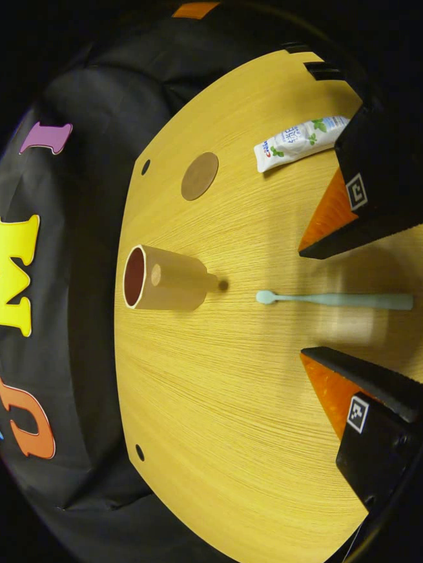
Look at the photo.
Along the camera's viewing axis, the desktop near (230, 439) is 195 mm out.
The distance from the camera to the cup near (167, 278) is 183 mm.
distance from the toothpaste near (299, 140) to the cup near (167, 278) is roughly 204 mm
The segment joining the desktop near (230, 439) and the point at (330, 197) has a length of 268 mm.
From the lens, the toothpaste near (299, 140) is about 155 mm away.
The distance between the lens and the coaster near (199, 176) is 299 mm.
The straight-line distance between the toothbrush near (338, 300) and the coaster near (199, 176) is 279 mm.
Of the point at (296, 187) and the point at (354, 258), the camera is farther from the point at (296, 187).
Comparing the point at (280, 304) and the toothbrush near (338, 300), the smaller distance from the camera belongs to the toothbrush near (338, 300).
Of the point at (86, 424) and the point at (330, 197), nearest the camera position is the point at (330, 197).
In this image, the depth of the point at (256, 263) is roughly 207 mm.
